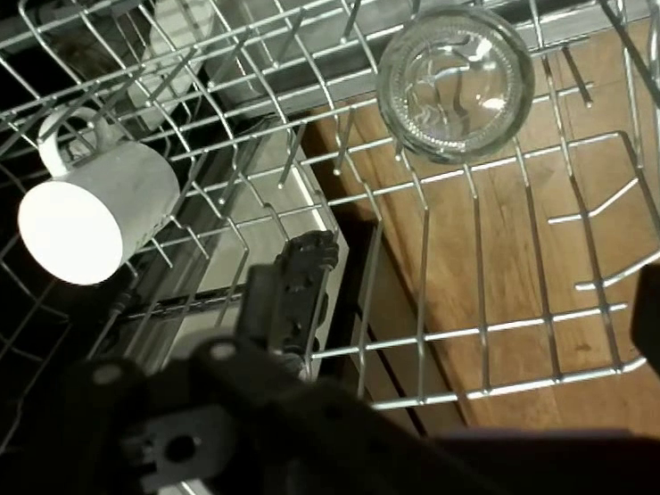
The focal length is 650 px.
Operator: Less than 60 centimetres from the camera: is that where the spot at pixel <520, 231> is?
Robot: No
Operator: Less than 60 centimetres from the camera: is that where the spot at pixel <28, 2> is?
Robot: Yes
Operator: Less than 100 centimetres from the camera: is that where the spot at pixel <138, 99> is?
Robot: Yes
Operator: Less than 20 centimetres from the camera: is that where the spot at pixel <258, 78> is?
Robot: No
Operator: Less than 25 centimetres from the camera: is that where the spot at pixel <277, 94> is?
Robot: No
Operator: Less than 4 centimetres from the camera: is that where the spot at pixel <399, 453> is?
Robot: No
